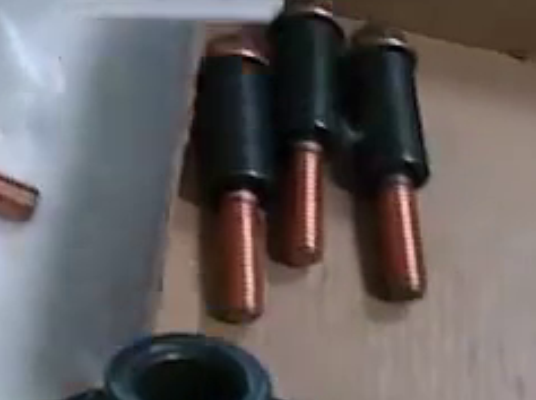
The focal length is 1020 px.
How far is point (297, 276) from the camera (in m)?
0.248
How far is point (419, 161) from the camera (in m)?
0.251
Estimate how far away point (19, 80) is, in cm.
14.3
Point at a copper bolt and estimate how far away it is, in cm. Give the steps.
Location: (399, 229)
Edges: (394, 175), (404, 299)
Apparent size = sqrt((404 - 394)^2 + (299 - 175)^2) = 124 px
Actual size: about 3.2 cm
Distance = focal length * actual size / apparent size = 1020 * 3.2 / 124 = 26.3 cm
